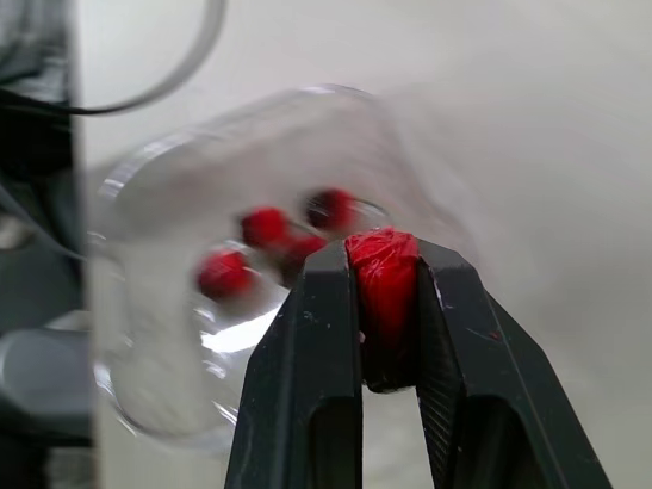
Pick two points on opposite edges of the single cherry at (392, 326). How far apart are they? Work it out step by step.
Physical size ≈ 2.8 cm
Edges: (380, 229), (401, 387)
Apparent size = √((401 - 380)² + (387 - 229)²) = 159 px
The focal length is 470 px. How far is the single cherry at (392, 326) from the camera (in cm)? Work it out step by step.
Distance from the camera = focal length · physical size / apparent size = 470 · 2.8 / 159 = 8.3 cm
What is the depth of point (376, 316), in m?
0.077
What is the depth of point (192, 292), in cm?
29.1
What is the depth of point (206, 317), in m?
0.279
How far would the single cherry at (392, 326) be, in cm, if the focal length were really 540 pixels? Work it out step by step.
Distance from the camera = focal length · physical size / apparent size = 540 · 2.8 / 159 = 9.5 cm
